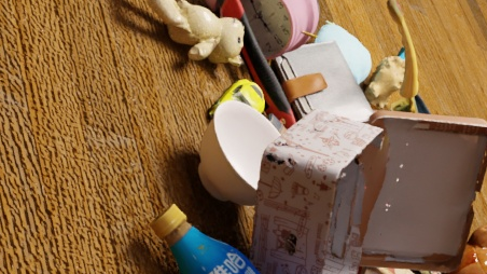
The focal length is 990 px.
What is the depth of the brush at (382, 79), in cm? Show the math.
Edges: (405, 51), (372, 106)
Actual size across the line of sight ≈ 9.7 cm
Size in the image = √((405 − 372)² + (106 − 51)²) = 64 px
Distance from the camera = focal length × actual size / size in the image = 990 × 9.7 / 64 = 150.0 cm
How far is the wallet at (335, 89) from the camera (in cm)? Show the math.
Edges: (318, 42), (353, 120)
Actual size across the line of sight ≈ 10.8 cm
Size in the image = √((353 − 318)² + (120 − 42)²) = 85 px
Distance from the camera = focal length × actual size / size in the image = 990 × 10.8 / 85 = 125.8 cm
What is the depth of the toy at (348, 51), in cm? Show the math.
Edges: (321, 25), (370, 73)
Actual size across the line of sight ≈ 9.4 cm
Size in the image = √((370 − 321)² + (73 − 25)²) = 69 px
Distance from the camera = focal length × actual size / size in the image = 990 × 9.4 / 69 = 134.9 cm
